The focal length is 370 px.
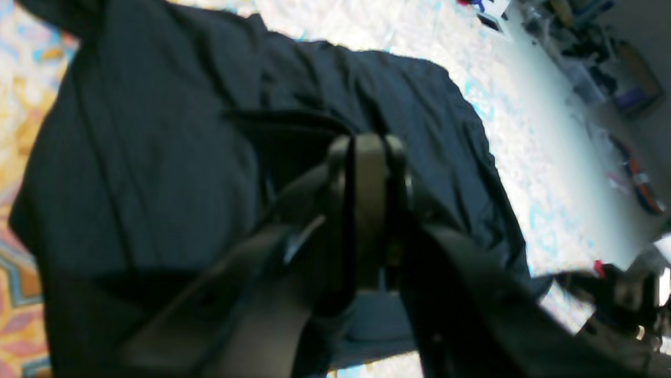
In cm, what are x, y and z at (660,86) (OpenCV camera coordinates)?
(150.1, -47.6, 155.2)

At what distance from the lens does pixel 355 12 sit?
0.538 m

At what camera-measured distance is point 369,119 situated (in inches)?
16.35

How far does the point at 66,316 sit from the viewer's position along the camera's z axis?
0.697 feet

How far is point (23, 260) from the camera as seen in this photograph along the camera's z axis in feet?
0.696

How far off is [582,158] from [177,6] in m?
1.003

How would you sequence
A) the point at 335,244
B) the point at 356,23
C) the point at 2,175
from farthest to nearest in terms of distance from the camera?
the point at 356,23
the point at 2,175
the point at 335,244

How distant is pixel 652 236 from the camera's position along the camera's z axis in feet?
3.366

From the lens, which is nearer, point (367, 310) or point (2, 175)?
point (2, 175)

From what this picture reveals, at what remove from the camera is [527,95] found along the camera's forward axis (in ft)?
2.849

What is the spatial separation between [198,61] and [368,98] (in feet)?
0.613

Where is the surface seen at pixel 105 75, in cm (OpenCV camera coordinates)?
(-16.3, -8.1, 27.3)

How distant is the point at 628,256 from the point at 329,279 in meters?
1.021

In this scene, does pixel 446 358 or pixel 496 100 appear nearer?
pixel 446 358

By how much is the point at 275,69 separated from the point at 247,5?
0.333 ft

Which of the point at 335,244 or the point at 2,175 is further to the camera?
the point at 2,175

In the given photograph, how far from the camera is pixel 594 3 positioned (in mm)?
1637

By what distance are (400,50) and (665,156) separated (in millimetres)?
1775

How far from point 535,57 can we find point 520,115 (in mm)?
407

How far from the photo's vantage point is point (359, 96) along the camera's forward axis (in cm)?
41.8

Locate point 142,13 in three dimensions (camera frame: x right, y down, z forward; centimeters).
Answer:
(-14.8, -13.6, 29.2)

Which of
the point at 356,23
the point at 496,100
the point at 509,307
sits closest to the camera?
the point at 509,307

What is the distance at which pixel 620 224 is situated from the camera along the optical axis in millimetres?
890
